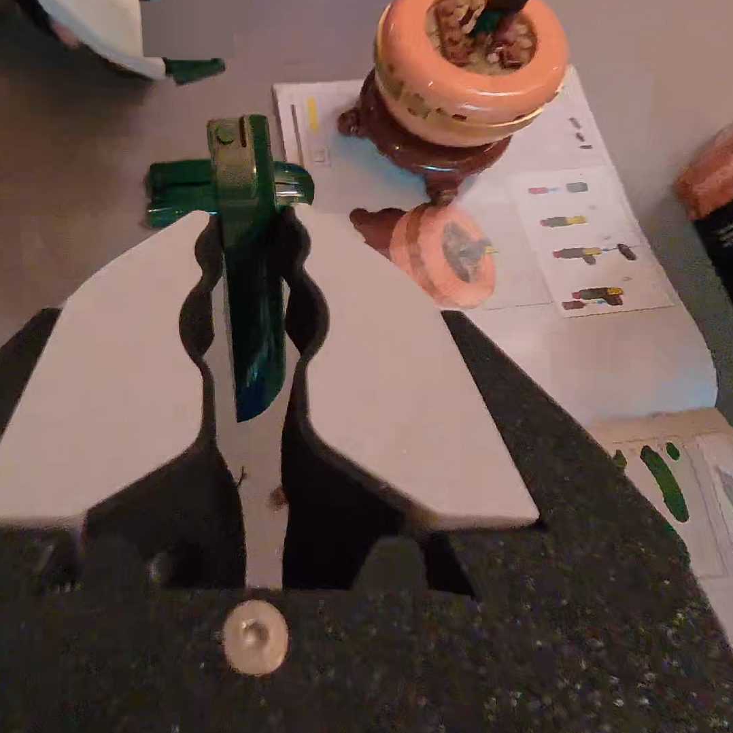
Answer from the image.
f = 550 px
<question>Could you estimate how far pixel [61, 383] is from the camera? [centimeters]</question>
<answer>7.4</answer>
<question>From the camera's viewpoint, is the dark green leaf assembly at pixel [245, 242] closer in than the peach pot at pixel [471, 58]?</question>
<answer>yes</answer>
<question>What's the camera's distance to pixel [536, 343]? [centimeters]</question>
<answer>27.5</answer>
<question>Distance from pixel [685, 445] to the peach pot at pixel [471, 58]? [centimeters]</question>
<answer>19.0</answer>
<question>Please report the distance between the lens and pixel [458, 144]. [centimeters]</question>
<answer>24.1</answer>
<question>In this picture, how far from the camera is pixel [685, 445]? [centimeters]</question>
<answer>28.0</answer>
